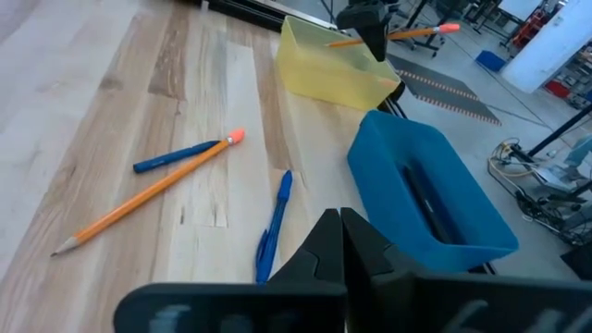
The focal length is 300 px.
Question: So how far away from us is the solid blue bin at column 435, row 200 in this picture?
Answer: 38.6 centimetres

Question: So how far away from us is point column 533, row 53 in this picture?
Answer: 489.6 centimetres

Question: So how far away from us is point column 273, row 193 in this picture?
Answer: 29.8 centimetres

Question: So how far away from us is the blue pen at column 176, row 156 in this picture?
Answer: 27.5 centimetres

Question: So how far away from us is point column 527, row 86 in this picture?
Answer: 516.9 centimetres

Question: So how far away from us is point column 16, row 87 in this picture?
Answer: 26.0 centimetres

